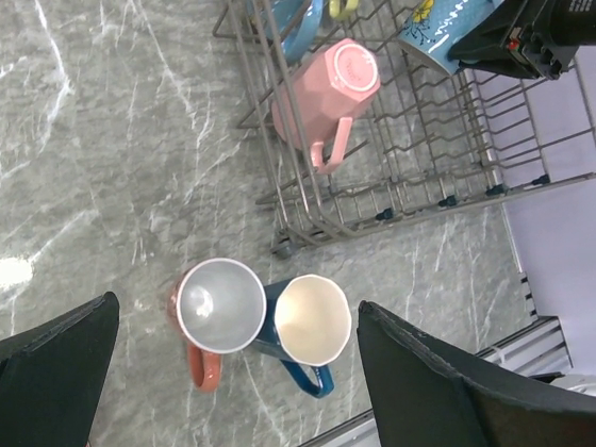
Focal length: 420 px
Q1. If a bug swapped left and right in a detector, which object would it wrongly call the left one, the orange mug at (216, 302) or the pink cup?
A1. the pink cup

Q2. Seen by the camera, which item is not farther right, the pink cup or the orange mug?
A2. the orange mug

